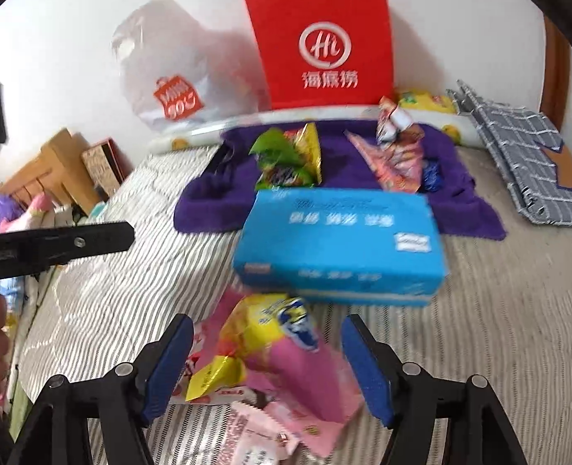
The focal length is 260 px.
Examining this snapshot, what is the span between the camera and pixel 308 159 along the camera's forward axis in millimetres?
301

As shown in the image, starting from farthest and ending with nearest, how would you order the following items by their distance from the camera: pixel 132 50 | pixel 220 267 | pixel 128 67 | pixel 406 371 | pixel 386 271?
pixel 128 67 → pixel 132 50 → pixel 220 267 → pixel 386 271 → pixel 406 371

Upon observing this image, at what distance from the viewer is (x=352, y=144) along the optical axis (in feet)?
1.23

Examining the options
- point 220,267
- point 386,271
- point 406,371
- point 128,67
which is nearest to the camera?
point 406,371

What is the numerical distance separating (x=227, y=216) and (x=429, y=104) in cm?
42.6

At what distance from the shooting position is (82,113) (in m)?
0.58

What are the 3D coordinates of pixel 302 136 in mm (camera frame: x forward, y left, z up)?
(296, -21, 117)

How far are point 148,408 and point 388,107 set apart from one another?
12.88 inches

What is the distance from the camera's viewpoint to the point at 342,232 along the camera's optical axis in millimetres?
181

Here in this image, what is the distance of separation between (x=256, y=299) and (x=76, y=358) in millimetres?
242

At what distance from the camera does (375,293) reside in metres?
0.18

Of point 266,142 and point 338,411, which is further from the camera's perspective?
point 266,142

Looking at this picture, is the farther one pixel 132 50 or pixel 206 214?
pixel 132 50

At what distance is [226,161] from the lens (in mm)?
362

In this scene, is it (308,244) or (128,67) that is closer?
(308,244)

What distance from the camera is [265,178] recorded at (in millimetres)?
309

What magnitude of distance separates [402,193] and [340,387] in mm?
160

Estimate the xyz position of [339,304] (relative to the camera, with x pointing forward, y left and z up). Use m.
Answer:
(0.206, -0.046, -0.060)

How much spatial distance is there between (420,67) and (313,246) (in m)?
0.51

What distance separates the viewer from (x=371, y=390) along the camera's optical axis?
7.3 centimetres

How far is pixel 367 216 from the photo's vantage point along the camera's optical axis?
18.8 centimetres

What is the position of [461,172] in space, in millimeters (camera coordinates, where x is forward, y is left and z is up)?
(247, -208, 75)

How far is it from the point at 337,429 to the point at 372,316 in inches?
3.81
